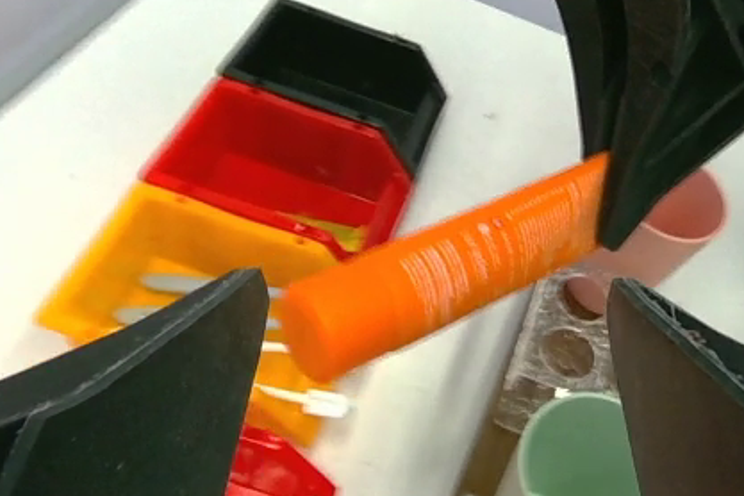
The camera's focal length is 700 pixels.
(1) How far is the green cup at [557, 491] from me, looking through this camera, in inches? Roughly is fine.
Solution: Around 18 in.
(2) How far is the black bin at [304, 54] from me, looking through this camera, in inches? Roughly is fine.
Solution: Around 27 in.
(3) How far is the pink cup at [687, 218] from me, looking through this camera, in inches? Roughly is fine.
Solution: Around 21 in.
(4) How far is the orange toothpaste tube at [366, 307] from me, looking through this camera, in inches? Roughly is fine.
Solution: Around 7 in.
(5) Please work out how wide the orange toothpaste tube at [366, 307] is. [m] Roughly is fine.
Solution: Around 0.03 m.
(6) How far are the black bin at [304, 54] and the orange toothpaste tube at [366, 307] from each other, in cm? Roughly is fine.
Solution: Around 53 cm.
